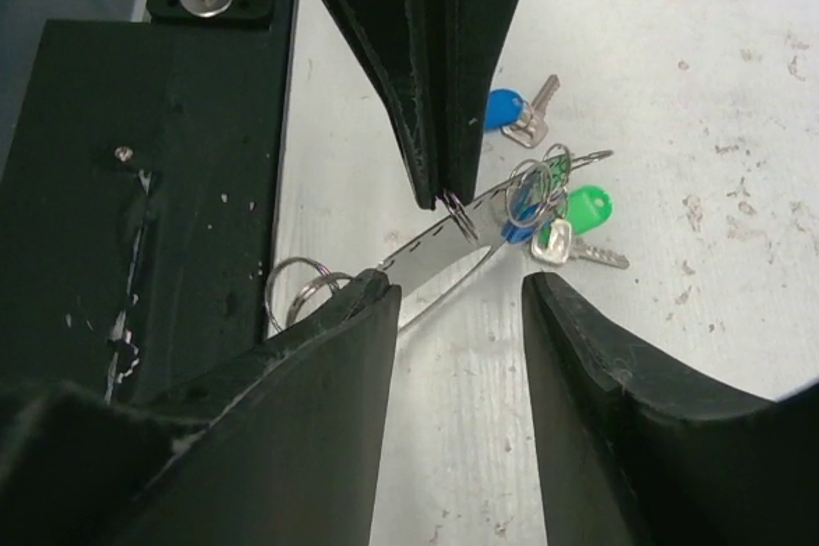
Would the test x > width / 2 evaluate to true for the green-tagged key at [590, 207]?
yes

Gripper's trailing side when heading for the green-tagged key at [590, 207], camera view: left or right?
left

